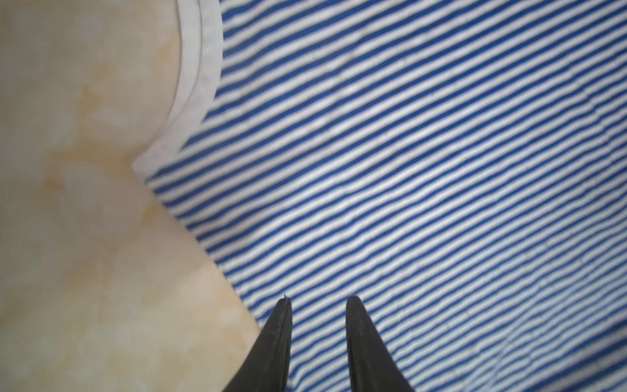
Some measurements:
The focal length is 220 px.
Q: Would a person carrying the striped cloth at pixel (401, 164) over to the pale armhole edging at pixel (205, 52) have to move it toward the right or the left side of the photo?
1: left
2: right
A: 1
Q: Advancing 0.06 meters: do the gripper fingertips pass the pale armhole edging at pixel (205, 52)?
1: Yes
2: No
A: 2
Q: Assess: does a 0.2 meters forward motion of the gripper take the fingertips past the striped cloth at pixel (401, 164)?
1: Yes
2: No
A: 1
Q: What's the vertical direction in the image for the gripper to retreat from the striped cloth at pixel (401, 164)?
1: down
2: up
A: 1
